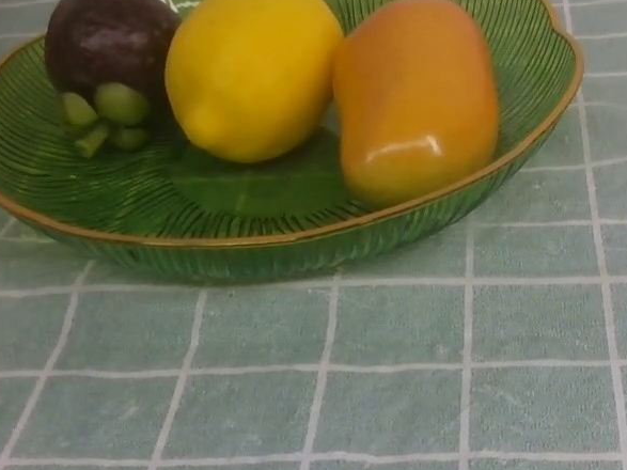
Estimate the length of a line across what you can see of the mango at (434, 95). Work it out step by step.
True size ≈ 6.0 cm
Edges: (337, 110), (496, 87)
Size in the image = √((496 - 337)² + (110 - 87)²) = 161 px
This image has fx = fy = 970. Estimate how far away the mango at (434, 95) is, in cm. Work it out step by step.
Depth = focal length × true size / size in the image = 970 × 6.0 / 161 = 36.1 cm
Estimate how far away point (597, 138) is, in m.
0.412
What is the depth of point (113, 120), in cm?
40.3
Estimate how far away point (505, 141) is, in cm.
39.8
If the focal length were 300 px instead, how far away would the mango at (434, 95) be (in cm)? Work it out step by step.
Depth = focal length × true size / size in the image = 300 × 6.0 / 161 = 11.2 cm
